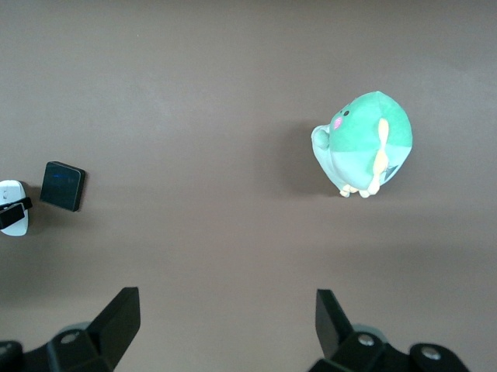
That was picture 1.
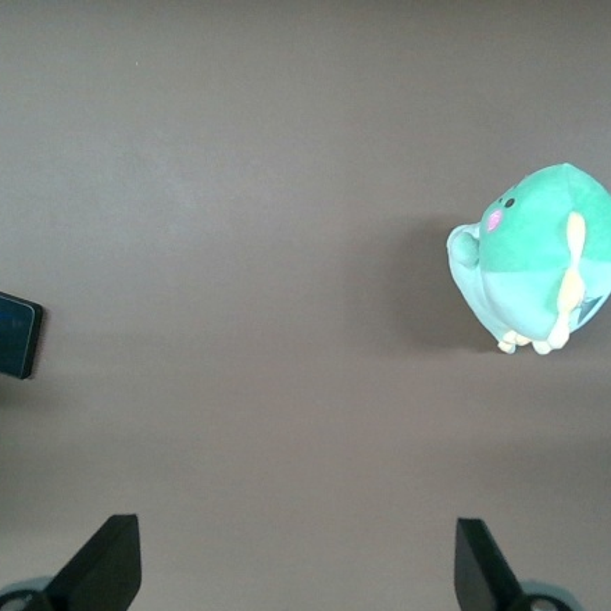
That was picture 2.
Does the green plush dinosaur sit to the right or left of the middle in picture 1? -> right
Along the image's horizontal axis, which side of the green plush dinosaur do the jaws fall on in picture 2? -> left
